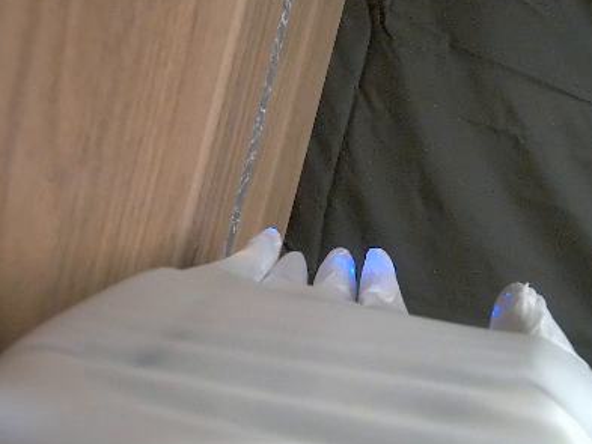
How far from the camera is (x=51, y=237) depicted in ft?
0.40

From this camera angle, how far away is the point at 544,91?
1.610ft

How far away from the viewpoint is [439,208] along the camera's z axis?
0.51 metres

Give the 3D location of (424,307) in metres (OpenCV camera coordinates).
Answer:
(0.209, 0.129, 0.511)

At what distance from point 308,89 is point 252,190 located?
0.18m

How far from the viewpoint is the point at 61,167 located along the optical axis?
118 mm

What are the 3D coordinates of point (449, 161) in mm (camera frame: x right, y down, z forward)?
(249, -90, 508)

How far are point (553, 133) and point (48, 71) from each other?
626 millimetres

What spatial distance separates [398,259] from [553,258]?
0.856 feet

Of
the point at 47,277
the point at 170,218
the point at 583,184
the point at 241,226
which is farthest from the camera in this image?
the point at 583,184

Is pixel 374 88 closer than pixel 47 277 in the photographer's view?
No

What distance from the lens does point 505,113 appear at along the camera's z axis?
0.50 m

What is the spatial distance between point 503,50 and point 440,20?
112 mm

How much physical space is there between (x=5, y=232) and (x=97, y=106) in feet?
0.14

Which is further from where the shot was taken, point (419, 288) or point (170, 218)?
point (419, 288)

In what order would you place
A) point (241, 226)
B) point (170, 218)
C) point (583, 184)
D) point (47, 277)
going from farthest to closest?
point (583, 184) → point (241, 226) → point (170, 218) → point (47, 277)

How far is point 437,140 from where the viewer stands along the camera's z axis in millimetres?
511

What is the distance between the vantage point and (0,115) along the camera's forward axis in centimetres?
9.7

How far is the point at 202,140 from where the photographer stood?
0.652 ft

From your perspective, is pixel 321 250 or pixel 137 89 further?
pixel 321 250

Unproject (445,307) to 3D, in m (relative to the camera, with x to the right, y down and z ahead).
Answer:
(0.244, 0.130, 0.507)

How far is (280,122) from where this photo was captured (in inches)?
13.46

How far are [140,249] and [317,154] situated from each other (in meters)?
0.39
